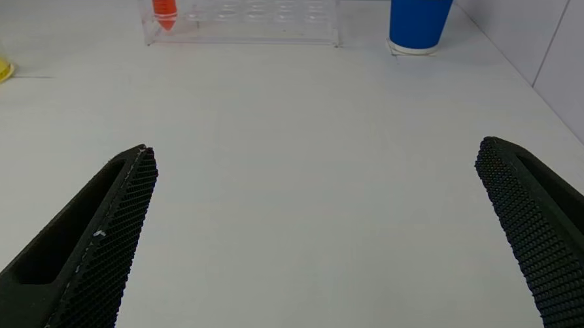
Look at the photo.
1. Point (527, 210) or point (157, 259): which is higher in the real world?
It's point (527, 210).
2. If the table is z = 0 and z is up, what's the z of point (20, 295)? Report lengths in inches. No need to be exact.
It's 6 inches up.
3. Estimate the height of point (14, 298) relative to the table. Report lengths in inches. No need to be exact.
It's 6 inches up.
